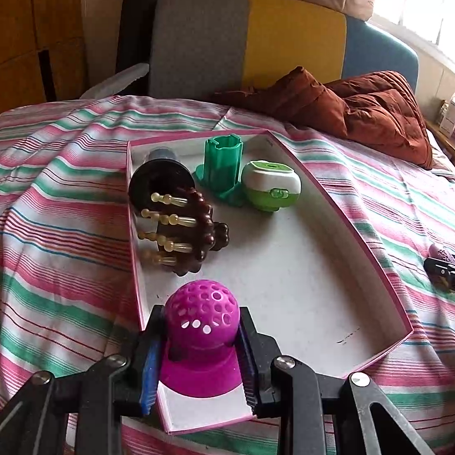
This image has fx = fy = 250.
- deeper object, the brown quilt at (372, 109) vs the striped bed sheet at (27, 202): the brown quilt
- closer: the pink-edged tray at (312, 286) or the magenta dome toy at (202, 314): the magenta dome toy
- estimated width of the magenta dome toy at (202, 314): 2.7 cm
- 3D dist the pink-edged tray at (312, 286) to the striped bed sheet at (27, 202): 31.1 cm
